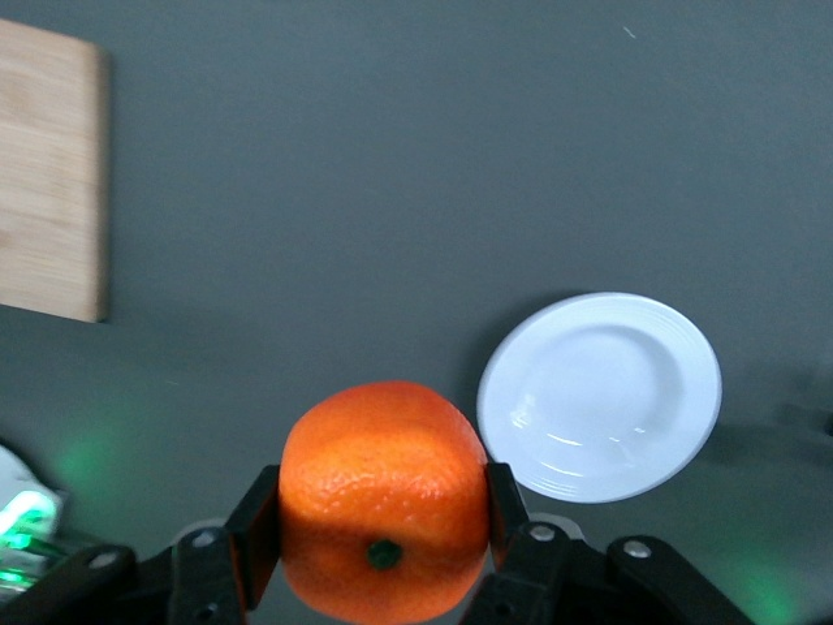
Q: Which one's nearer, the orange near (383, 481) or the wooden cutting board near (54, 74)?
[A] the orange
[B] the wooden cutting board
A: A
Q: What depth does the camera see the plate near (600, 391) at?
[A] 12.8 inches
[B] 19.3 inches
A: B
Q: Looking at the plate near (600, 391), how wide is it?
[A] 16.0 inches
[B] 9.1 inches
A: B
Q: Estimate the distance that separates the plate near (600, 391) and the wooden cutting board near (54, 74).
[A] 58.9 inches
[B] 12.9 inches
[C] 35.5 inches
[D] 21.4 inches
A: D
